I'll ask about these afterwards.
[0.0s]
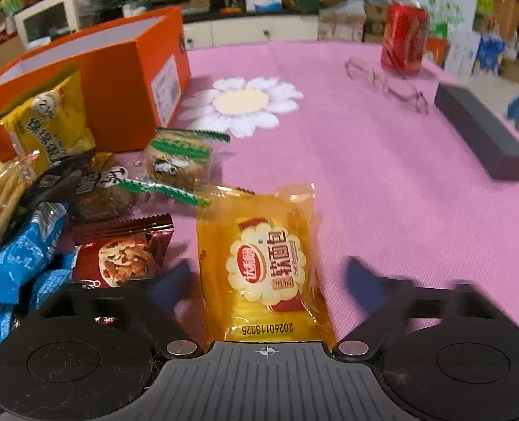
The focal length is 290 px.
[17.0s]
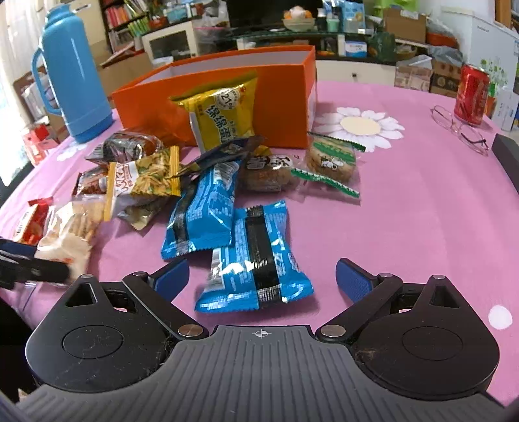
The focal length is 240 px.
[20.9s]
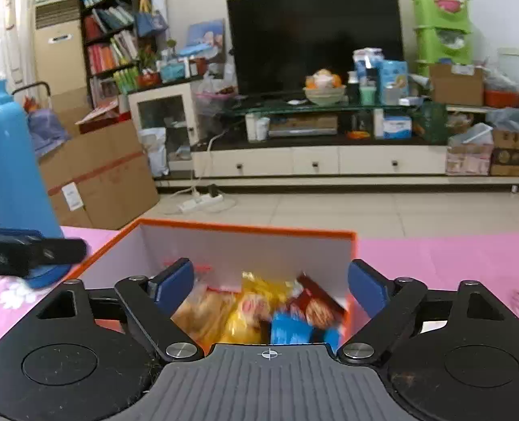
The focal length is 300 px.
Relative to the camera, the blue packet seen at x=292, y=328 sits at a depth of 0.253 metres.
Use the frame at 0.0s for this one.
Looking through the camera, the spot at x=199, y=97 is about 0.311 metres away.
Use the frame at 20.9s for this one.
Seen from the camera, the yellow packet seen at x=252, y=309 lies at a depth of 0.294 metres.
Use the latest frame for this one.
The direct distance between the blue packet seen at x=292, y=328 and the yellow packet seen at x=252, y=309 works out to 0.055 metres.
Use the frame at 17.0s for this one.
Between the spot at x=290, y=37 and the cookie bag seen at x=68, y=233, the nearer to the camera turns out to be the cookie bag seen at x=68, y=233.
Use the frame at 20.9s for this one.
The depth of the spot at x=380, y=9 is 1.229 metres.
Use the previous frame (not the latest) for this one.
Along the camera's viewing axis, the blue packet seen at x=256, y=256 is 0.147 metres out.
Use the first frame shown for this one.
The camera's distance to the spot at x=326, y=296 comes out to 0.149 metres.
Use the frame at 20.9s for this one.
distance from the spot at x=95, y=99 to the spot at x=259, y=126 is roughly 1.439 metres
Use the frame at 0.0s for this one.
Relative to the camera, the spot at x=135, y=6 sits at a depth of 1.165 metres.
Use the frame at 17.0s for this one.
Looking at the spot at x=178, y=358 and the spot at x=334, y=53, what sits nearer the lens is the spot at x=178, y=358.
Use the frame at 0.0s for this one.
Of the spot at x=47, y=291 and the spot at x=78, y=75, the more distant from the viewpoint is the spot at x=78, y=75.
